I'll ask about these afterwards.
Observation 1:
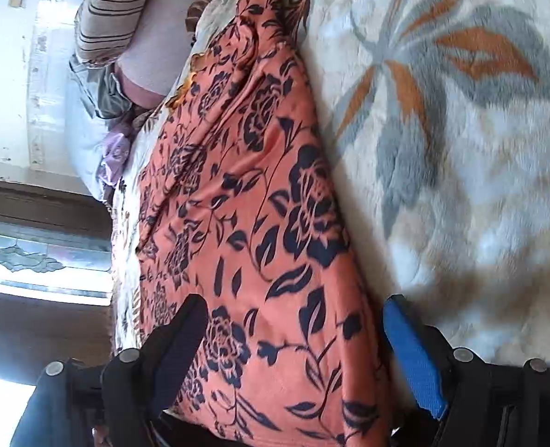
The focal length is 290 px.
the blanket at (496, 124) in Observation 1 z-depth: 0.08 m
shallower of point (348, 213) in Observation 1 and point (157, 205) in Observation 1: point (348, 213) in Observation 1
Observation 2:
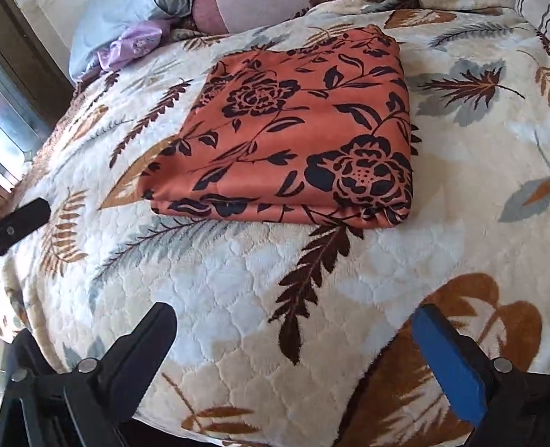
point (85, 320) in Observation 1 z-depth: 1.06 m
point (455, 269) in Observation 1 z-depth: 0.09 m
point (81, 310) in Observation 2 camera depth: 0.25 m
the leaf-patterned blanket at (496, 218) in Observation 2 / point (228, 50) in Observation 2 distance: 0.55 m
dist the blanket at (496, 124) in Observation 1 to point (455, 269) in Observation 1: 0.06 m
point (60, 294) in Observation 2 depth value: 0.27 m
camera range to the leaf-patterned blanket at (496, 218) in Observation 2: 0.17 m
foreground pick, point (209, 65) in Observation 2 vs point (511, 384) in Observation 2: point (511, 384) in Observation 2
